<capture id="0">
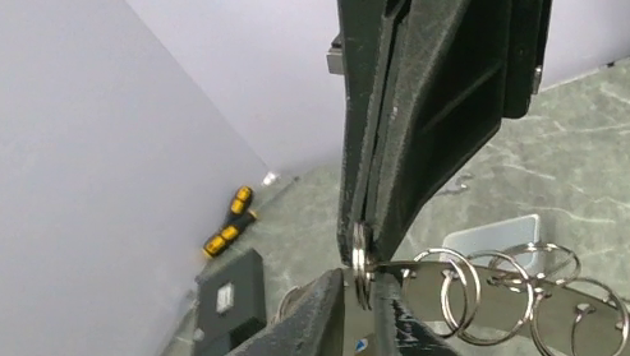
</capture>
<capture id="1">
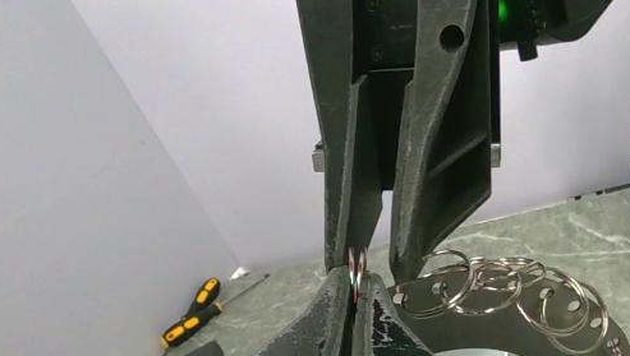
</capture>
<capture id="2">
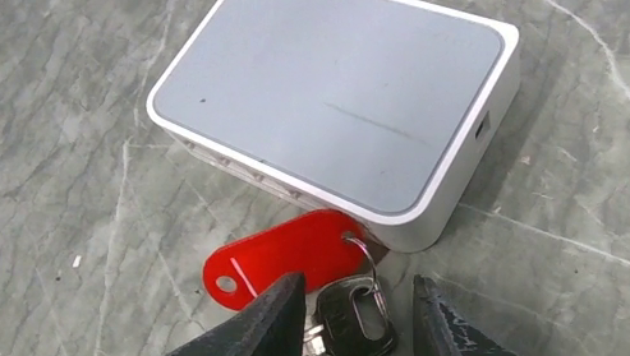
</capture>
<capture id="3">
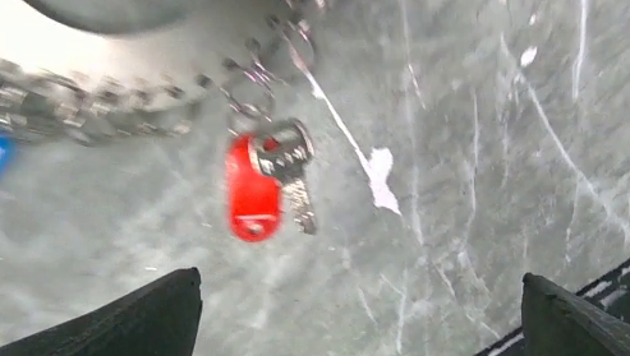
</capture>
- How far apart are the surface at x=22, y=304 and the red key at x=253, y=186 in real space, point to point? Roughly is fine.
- approx. 11 cm
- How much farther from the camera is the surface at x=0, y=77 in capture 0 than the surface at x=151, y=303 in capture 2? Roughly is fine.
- 58 cm
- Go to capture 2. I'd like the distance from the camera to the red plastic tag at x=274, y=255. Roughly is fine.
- approx. 16 cm
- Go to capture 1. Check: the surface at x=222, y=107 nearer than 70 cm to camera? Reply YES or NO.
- NO
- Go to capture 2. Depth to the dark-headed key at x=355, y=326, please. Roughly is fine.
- approx. 15 cm
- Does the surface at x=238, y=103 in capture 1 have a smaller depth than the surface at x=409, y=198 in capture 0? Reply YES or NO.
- NO
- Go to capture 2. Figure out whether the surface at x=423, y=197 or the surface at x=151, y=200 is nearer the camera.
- the surface at x=423, y=197
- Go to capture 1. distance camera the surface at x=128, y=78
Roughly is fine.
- approx. 97 cm
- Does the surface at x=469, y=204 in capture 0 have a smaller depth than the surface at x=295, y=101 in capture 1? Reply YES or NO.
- YES
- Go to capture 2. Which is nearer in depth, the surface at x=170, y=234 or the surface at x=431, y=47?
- the surface at x=431, y=47
